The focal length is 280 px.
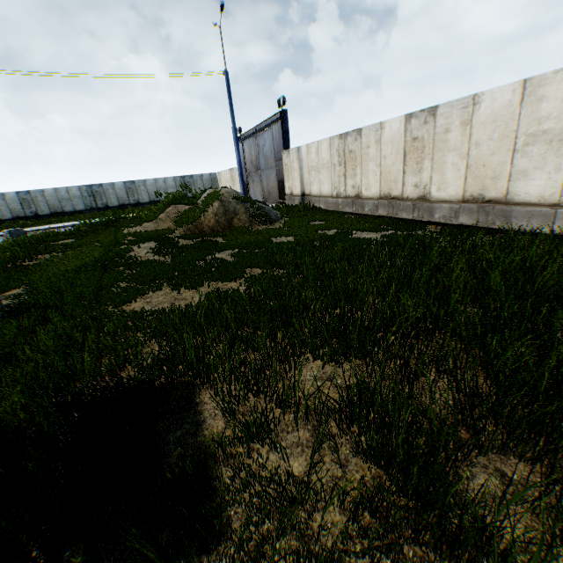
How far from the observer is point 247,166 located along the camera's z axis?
27484 mm

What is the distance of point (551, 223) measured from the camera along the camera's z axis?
22.9 feet

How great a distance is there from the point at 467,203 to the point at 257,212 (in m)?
8.60

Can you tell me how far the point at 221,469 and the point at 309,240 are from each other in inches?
311

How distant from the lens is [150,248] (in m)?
8.91

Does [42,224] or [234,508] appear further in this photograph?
[42,224]

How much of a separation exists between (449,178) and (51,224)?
3146cm

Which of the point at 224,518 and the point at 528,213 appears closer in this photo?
the point at 224,518

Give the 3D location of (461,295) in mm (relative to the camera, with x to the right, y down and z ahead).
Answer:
(2861, 217, 4477)

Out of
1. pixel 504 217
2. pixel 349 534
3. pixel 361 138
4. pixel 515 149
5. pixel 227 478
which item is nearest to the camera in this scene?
pixel 349 534

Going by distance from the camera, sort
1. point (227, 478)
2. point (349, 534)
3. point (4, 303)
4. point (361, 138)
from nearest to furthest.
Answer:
point (349, 534)
point (227, 478)
point (4, 303)
point (361, 138)

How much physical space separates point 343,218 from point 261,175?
14.4m

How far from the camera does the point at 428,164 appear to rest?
380 inches

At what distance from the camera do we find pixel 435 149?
9.30 meters

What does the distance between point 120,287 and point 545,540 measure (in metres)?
7.15

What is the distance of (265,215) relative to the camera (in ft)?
44.5

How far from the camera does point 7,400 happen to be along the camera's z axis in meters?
3.29

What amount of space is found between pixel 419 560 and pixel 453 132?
34.1 feet

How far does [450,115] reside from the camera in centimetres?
861

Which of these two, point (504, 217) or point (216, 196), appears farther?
point (216, 196)

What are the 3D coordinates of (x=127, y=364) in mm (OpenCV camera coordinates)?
(-2133, 1148, 3889)

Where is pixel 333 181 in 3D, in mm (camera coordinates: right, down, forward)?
(2763, -5270, 14859)

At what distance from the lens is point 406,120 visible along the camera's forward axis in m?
10.0
